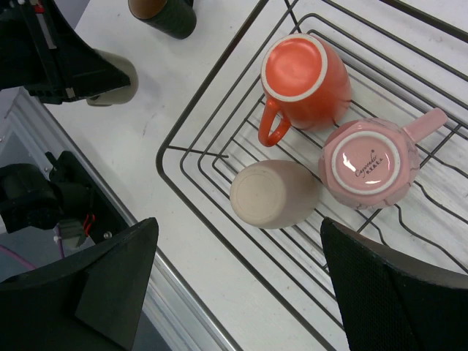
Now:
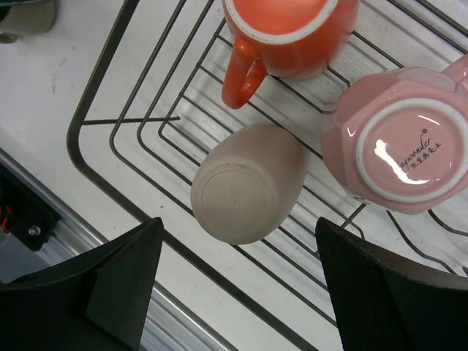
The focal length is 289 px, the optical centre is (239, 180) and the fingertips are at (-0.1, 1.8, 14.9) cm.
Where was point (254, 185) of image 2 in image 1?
[270, 184]
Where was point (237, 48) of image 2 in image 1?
[267, 104]
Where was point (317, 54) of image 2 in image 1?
[320, 111]
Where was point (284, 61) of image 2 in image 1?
[298, 114]
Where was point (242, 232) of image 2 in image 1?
[261, 216]
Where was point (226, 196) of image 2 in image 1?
[252, 190]
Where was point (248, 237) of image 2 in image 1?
[265, 219]
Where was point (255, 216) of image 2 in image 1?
[270, 204]
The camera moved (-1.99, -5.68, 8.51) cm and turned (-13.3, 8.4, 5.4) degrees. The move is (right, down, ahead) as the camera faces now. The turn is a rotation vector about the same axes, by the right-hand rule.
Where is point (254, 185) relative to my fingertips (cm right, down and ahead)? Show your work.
Same point in image 1: (270, 184)
Lens distortion: small
Corrected for the turn = (270, 184) rotated by (13.3, -8.4, -5.4) degrees = (225, 115)
Disparity in y = 115 - 185 = -70 px
Pixels from centre = 115 - 180 = -65 px
Depth = (focal length × move down - pixels from centre × move ahead) / disparity = (289 × (-5.68) - (-65) × 8.51) / (-70) = (-1641.52 - (-553.15)) / (-70) = -1088.37 / (-70) = 15.5 cm
Right of the camera = (x - centre x) × depth / focal length = (254 - 239) × 15.5 / 289 = 0.8 cm
Down from the camera = (y - centre y) × depth / focal length = (185 - 180) × 15.5 / 289 = 0.3 cm
From the fingertips = (right, down, depth) - fingertips = (0.8, 0.3, 15.5) - (-0.1, 1.8, 14.9) = (0.9, -1.5, 0.6) cm
Is that point where the fingertips would close? no
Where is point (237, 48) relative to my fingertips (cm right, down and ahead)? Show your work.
Same point in image 1: (267, 104)
Lens distortion: small
Corrected for the turn = (267, 104) rotated by (13.3, -8.4, -5.4) degrees = (214, 26)
Disparity in x = 214 - 237 = -23 px
Pixels from centre = 214 - 239 = -25 px
Depth = (focal length × move right - pixels from centre × move ahead) / disparity = (289 × (-1.99) - (-25) × 8.51) / (-23) = (-575.11 - (-212.75)) / (-23) = -362.36 / (-23) = 15.8 cm
Right of the camera = (x - centre x) × depth / focal length = (237 - 239) × 15.8 / 289 = -0.1 cm
Down from the camera = (y - centre y) × depth / focal length = (48 - 180) × 15.8 / 289 = -7.2 cm
From the fingertips = (right, down, depth) - fingertips = (-0.1, -7.2, 15.8) - (-0.1, 1.8, 14.9) = (0.0, -9.0, 0.9) cm
Is that point where the fingertips would close? no
